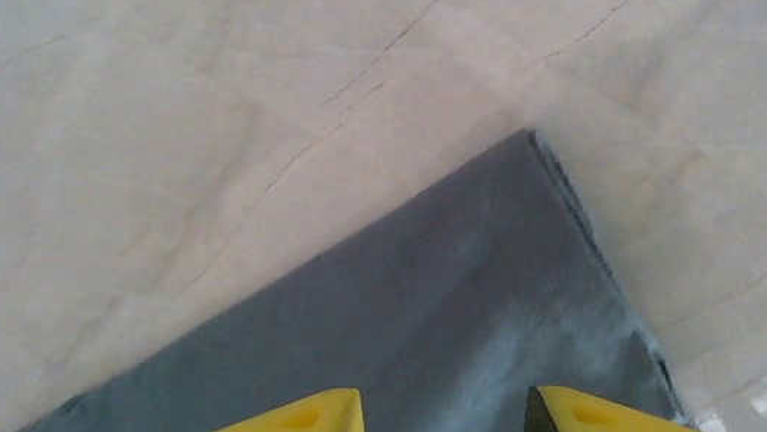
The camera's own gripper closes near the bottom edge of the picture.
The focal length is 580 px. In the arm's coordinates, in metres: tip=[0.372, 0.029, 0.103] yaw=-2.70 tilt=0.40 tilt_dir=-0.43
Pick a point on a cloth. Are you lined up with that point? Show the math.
Cloth: pixel (479, 294)
Spot straight below the gripper: (516, 275)
Gap right in the picture ~ -0.011 m
Gap up in the picture ~ -0.008 m
Picture right, in the arm's axes = (cos(yaw), sin(yaw)) = (cos(-2.70), sin(-2.70)) = (-0.904, -0.427)
Picture up, in the arm's axes = (-sin(yaw), cos(yaw)) = (0.427, -0.904)
Move = gap right * picture right + gap up * picture up = -0.011 * (-0.904, -0.427) + (-0.008) * (0.427, -0.904) = (0.007, 0.012) m
Goal = tip + move = (0.372, 0.029) + (0.007, 0.012) = (0.379, 0.041) m
Distance to move = sqrt(0.007**2 + 0.012**2) = 0.014 m
Lined up (within 0.02 m)? 0.014 < 0.02, so yes
